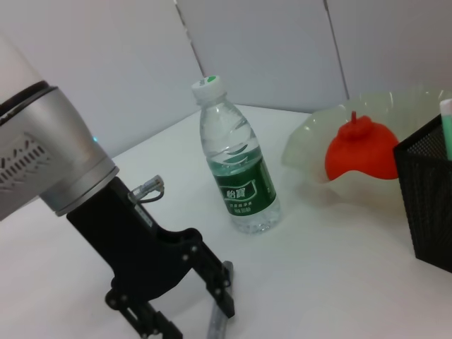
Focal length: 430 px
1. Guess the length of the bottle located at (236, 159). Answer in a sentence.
I'd guess 0.179 m.
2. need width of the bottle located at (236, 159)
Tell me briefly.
Roughly 0.058 m.
